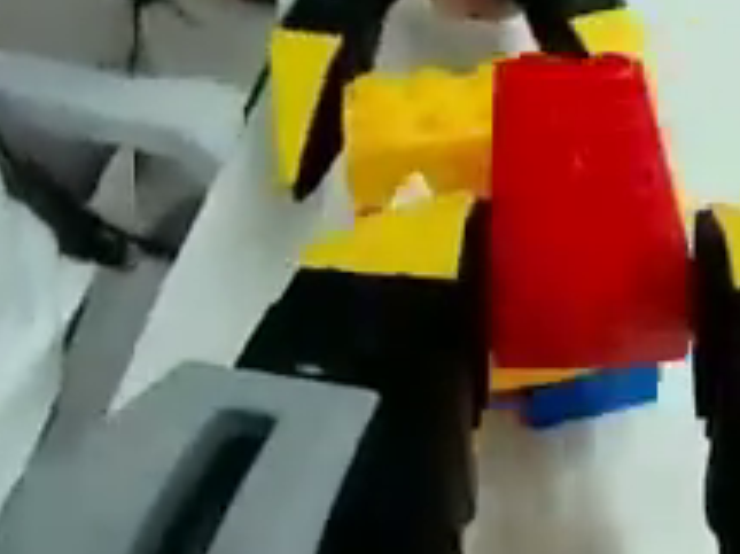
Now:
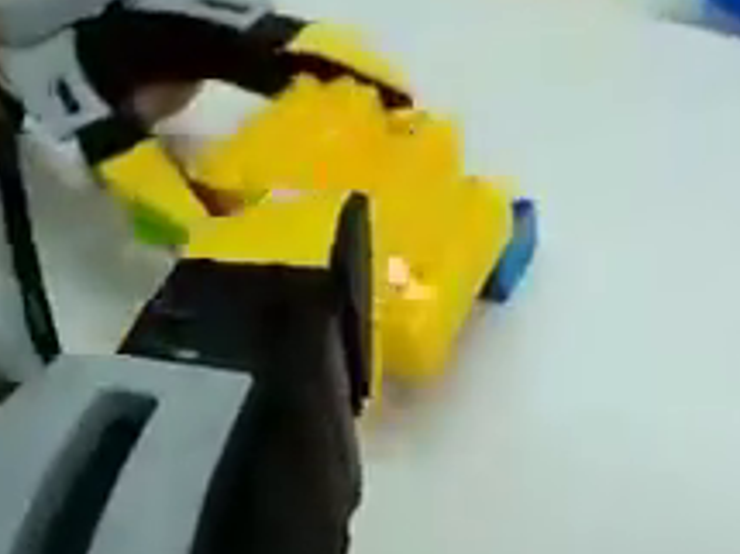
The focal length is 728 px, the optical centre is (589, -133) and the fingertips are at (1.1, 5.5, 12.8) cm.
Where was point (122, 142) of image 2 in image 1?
[315, 23]
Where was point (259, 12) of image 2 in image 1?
out of view
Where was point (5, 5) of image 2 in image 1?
out of view
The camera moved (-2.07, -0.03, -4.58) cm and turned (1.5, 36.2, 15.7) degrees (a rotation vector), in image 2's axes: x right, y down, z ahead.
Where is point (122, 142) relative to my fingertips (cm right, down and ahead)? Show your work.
Same point in image 1: (315, 23)
Lens distortion: too large to triangulate
Depth: about 17.2 cm
Right of the camera: about -13.9 cm
Down from the camera: about 8.2 cm
From the fingertips = (right, down, depth) - fingertips = (-13.9, 8.2, 17.2) - (1.1, 5.5, 12.8) = (-15.0, 2.7, 4.4) cm
Is that point where the fingertips would close? no
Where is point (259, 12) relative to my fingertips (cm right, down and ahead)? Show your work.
Same point in image 1: out of view, so can't triangulate
Depth: about 24.9 cm
Right of the camera: about -12.4 cm
Down from the camera: about 5.4 cm
From the fingertips = (right, down, depth) - fingertips = (-12.4, 5.4, 24.9) - (1.1, 5.5, 12.8) = (-13.5, -0.1, 12.1) cm
Is that point where the fingertips would close? no
